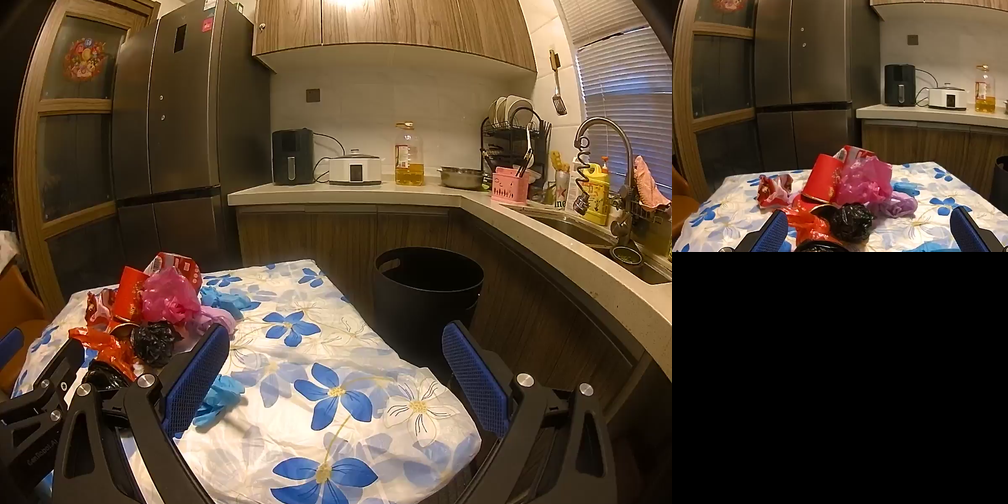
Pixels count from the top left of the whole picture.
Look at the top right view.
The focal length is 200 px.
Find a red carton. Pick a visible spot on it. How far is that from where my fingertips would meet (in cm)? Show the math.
Where the fingertips would meet: pixel (868, 207), depth ≈ 13.1 cm
Red carton: pixel (824, 183), depth ≈ 34.9 cm
Ahead = object depth − fingertip depth = 34.9 − 13.1 = 21.8 cm
Right of the fingertips ≈ -8.0 cm
Down from the fingertips ≈ 1.5 cm
Total distance = √(ahead² + right² + down²) = √(21.8² + (-8.0)² + 1.5²) = 23.3 cm
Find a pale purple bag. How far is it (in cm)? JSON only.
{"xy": [898, 206], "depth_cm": 38.9}
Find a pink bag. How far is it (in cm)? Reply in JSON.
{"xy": [867, 181], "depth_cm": 35.9}
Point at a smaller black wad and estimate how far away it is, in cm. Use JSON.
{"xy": [852, 221], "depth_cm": 28.2}
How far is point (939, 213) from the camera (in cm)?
40.0
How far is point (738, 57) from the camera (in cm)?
106.4
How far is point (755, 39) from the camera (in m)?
1.045
